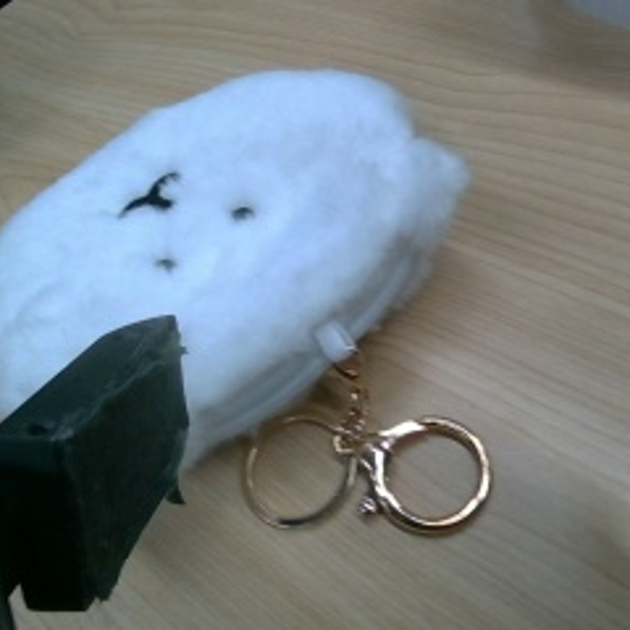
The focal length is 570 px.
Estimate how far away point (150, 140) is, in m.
0.18
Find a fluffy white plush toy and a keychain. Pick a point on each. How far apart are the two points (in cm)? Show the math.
Fluffy white plush toy: pixel (250, 219), depth ≈ 16.2 cm
Keychain: pixel (363, 447), depth ≈ 14.3 cm
Gap across the image ≈ 6.8 cm
Depth gap = 16.2 − 14.3 = 1.9 cm
Distance = √(gap across the image² + depth gap²) = √(6.8² + 1.9²) = 7.1 cm
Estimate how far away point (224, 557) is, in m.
0.14
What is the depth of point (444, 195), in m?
0.14
